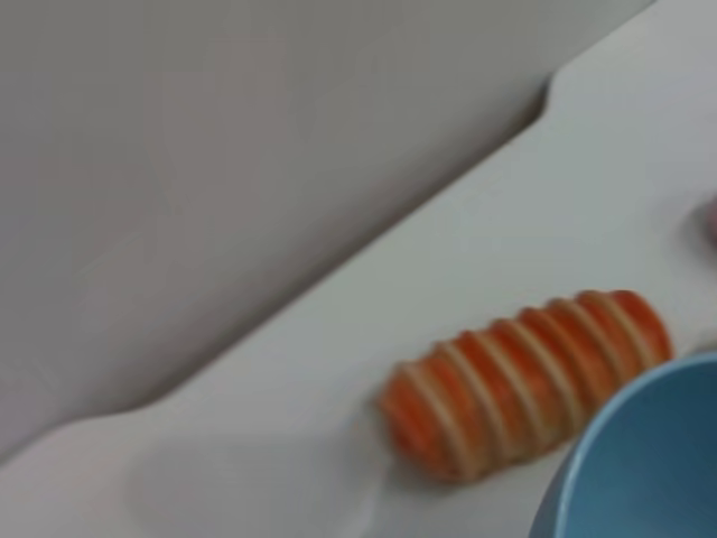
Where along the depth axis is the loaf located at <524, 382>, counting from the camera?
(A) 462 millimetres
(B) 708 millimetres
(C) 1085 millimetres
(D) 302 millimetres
(D) 302 millimetres
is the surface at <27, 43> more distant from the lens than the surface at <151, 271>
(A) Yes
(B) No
(B) No
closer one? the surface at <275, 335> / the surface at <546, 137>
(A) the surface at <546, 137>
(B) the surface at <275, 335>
(B) the surface at <275, 335>
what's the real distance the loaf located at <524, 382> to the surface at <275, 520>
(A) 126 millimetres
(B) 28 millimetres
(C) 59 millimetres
(A) 126 millimetres
